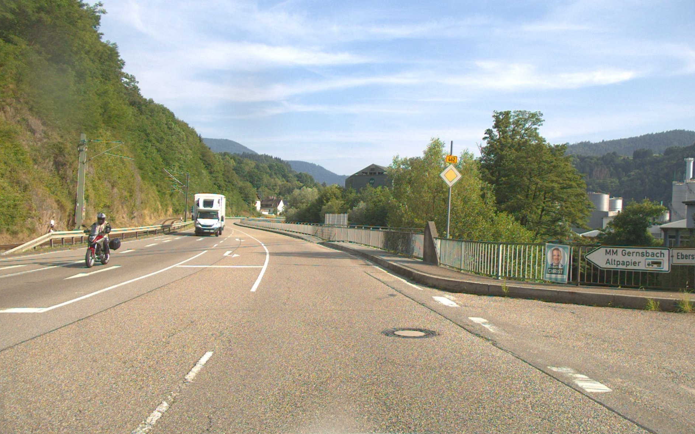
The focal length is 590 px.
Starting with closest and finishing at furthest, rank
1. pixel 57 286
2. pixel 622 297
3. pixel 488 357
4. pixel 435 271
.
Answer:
1. pixel 488 357
2. pixel 622 297
3. pixel 57 286
4. pixel 435 271

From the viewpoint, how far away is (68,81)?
59408 mm

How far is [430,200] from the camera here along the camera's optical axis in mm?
25829

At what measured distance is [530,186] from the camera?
250 feet

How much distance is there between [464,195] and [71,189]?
124ft

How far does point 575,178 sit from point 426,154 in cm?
5581

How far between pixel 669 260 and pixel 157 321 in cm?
1027

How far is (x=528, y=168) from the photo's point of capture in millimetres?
74232

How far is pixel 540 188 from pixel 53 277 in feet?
213

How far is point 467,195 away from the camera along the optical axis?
25.2 m

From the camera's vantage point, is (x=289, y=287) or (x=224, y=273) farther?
(x=224, y=273)

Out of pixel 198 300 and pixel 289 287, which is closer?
pixel 198 300

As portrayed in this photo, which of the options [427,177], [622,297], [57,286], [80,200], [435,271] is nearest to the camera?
[622,297]

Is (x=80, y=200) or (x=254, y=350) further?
(x=80, y=200)

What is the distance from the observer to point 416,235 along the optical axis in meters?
24.0

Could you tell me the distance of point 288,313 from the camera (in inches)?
407

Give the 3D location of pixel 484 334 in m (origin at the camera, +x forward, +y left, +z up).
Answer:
(8.64, -1.99, -1.63)

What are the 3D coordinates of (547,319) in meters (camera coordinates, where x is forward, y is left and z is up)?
(10.06, -3.40, -1.67)

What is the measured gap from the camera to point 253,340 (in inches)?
314

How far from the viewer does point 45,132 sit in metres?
50.0

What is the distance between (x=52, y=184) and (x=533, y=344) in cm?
4663

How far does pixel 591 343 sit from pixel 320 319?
161 inches

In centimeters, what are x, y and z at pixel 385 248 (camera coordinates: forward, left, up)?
(3039, -195, -156)
